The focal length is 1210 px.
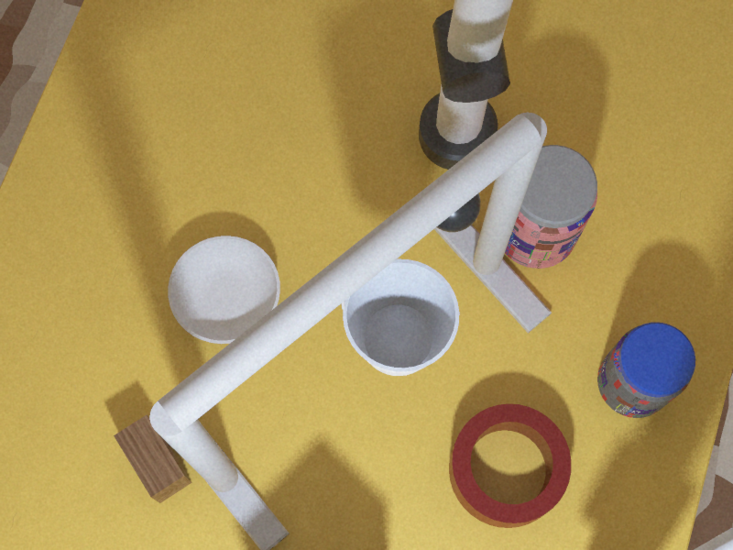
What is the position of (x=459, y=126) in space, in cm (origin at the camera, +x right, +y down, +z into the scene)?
(9.1, -14.4, 118.0)

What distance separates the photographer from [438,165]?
1245 millimetres

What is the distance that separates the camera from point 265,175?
1.248 meters

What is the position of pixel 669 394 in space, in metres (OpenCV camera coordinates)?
(0.270, 0.107, 1.078)

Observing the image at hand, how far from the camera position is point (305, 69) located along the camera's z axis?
1.283 metres

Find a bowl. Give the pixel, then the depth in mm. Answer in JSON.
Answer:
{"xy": [223, 288], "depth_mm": 1208}

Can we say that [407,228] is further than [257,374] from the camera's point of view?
No

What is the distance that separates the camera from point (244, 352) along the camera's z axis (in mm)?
833

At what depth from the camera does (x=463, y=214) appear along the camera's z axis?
2.949 feet

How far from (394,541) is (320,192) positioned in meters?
0.358

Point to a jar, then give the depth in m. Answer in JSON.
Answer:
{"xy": [553, 208], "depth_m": 1.096}

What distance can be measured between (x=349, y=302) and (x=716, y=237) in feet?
1.544

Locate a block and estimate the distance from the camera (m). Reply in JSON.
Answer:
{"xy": [152, 459], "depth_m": 1.112}

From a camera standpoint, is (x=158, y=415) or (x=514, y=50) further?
(x=514, y=50)

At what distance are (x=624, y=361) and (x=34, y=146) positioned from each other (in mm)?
639

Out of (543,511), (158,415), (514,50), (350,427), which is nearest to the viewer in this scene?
(158,415)

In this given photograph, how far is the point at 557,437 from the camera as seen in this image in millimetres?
1121

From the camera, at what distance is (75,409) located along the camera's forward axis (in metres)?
1.177

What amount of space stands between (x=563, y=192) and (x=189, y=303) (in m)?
0.383

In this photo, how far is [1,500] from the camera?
1.152 m
